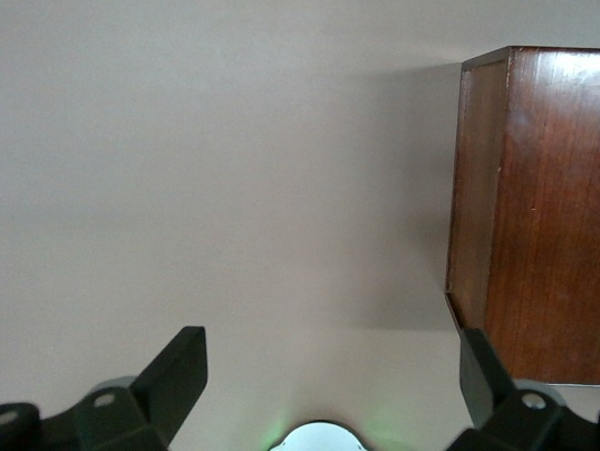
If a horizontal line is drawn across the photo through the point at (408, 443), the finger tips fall above it.
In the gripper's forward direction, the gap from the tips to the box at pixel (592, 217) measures 10 inches.
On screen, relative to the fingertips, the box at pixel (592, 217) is higher.
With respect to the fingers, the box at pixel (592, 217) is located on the right.
